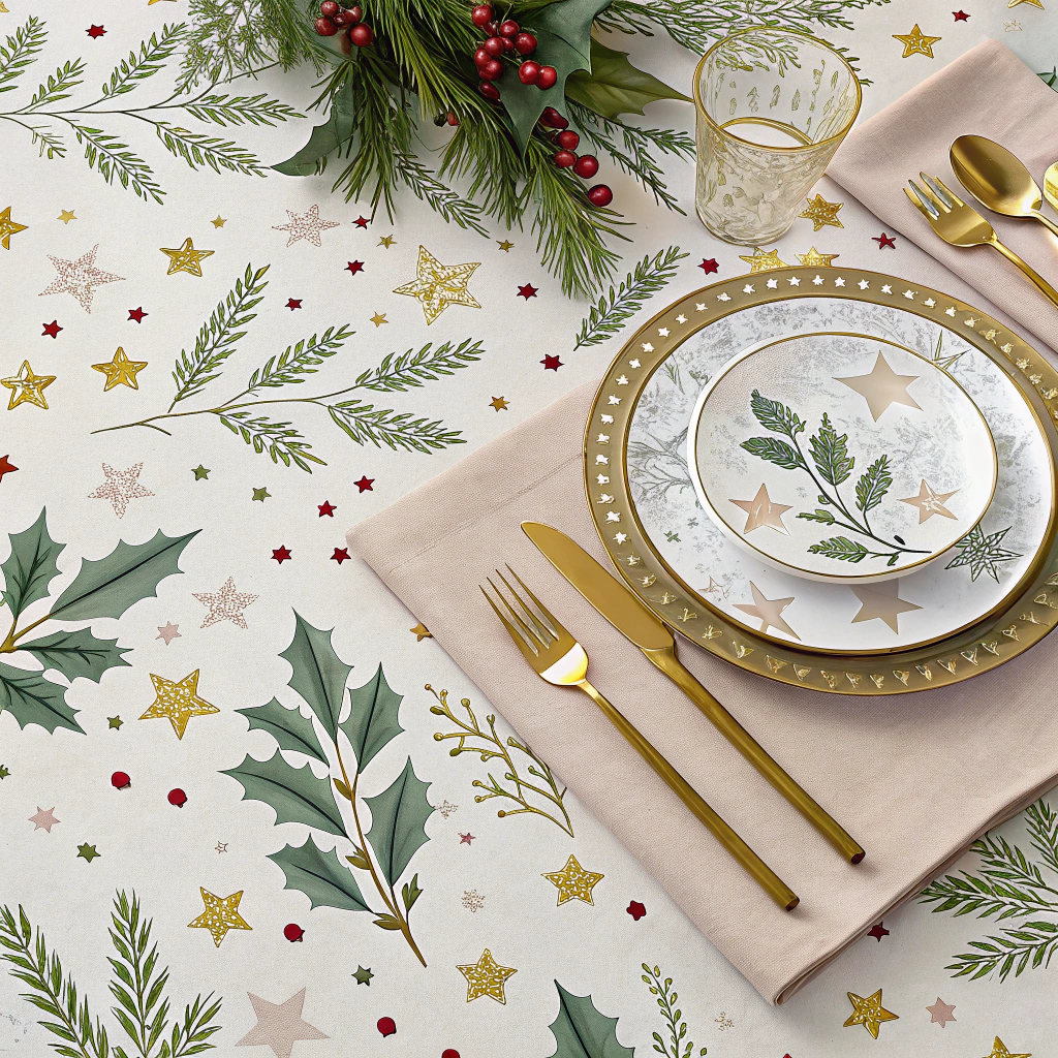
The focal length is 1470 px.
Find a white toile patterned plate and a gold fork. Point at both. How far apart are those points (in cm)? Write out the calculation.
White toile patterned plate: at (840, 456), depth: about 68.7 cm
Gold fork: at (572, 671), depth: about 68.5 cm
Offset in the image plane: about 16.0 cm
Depth offset = 68.7 - 68.5 = 0.2 cm
Distance = sqrt(offset in the image plane^2 + depth offset^2) = sqrt(16.0^2 + 0.2^2) = 16.0 cm
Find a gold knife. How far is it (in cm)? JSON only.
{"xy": [671, 664], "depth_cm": 68.0}
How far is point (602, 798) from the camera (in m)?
0.664
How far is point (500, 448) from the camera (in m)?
0.734
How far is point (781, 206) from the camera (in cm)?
77.1
